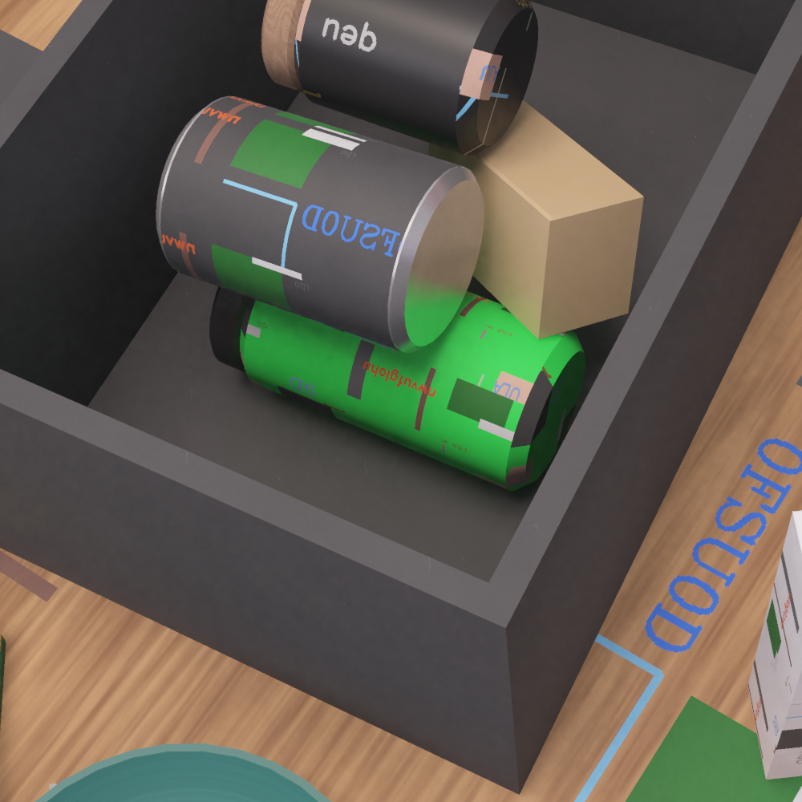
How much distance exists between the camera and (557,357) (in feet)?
2.240

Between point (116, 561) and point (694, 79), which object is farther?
point (694, 79)

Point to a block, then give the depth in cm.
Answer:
(552, 227), 65.4 cm

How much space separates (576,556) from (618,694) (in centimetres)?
12.1

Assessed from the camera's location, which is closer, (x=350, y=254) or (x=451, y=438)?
(x=350, y=254)

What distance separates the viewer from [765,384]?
748mm

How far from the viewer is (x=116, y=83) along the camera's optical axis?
68.7 centimetres

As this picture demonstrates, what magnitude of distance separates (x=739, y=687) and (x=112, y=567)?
0.252 m

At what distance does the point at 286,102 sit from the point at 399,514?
0.230 metres

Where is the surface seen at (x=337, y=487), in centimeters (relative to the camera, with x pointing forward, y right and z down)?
(73.7, -2.7, 3.7)

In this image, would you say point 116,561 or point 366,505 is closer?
point 116,561

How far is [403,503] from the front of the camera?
730mm

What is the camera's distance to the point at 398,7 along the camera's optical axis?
65.1 cm

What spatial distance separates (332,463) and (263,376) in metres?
0.051

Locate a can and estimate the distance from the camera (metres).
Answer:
[321,221], 0.632 metres

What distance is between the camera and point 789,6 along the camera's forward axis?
0.781 metres

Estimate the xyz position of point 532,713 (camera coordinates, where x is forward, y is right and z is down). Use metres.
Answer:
(0.624, 0.048, 0.114)

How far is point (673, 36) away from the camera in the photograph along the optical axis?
0.835 m

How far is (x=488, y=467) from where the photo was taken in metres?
0.691
